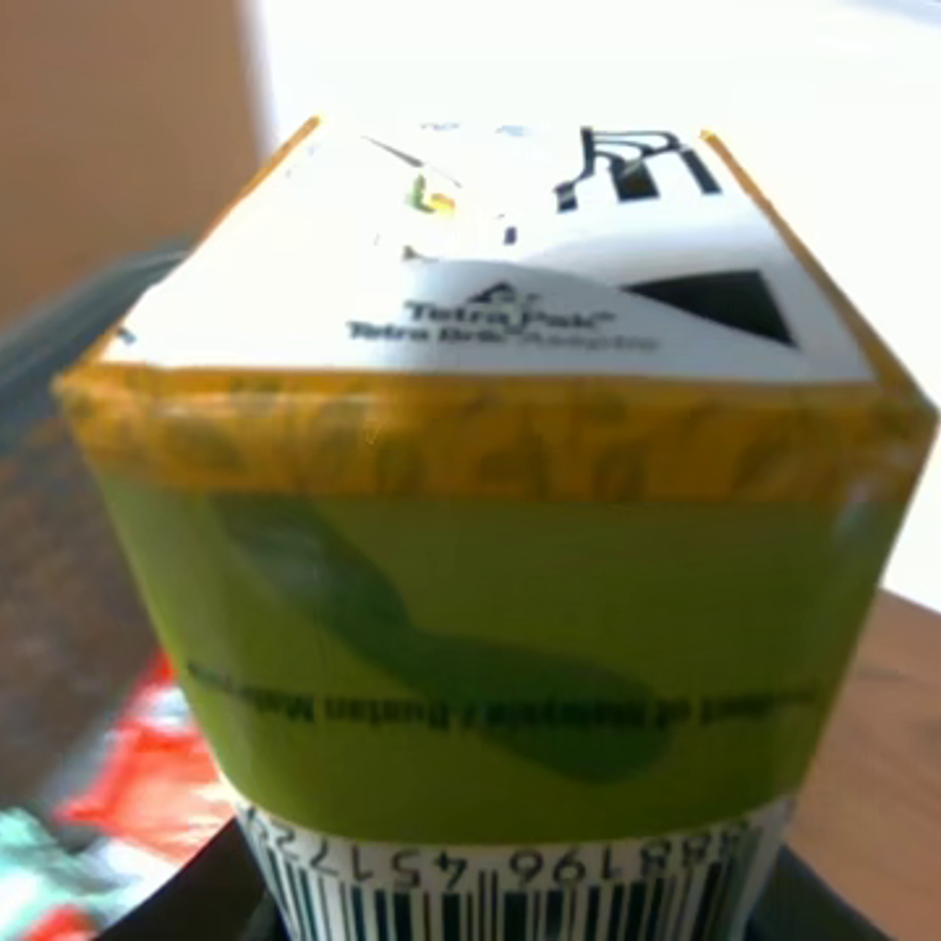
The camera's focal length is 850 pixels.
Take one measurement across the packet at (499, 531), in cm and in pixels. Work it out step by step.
True size ≈ 4.7 cm
Edge pixels: (116, 525), (892, 539)
Apparent size = √((892 - 116)² + (539 - 525)²) = 776 px
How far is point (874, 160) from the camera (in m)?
0.434
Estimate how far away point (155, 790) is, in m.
0.455
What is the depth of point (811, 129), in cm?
43.9
